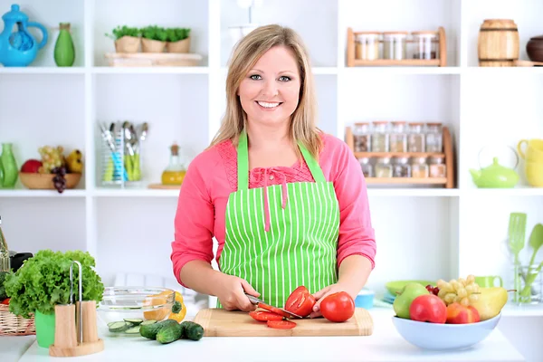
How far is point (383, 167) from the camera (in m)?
3.71
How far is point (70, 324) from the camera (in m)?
1.66
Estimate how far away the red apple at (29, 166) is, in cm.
369.7
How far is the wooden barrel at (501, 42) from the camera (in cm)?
363.7
